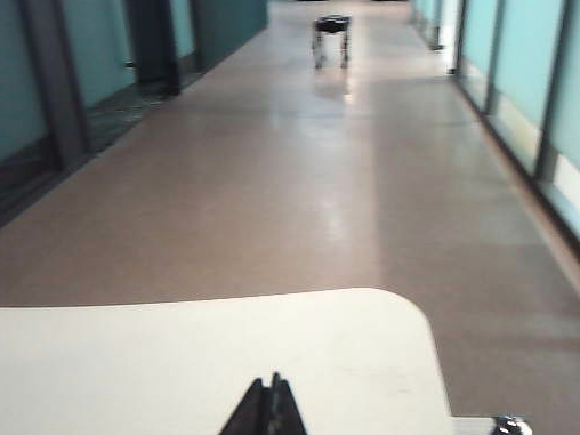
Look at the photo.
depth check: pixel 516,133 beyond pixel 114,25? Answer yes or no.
no

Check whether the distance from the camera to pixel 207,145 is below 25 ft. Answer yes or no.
yes

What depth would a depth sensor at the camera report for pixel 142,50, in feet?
The photo places pixel 142,50 at a depth of 13 ft.

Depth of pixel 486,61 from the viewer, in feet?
The camera's distance to pixel 486,61 comes out to 11 ft.

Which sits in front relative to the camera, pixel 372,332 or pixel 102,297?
Of pixel 372,332 and pixel 102,297, the camera is closer to pixel 372,332.

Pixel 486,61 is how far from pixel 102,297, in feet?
From pixel 102,297 to pixel 486,61 it is 9 ft.

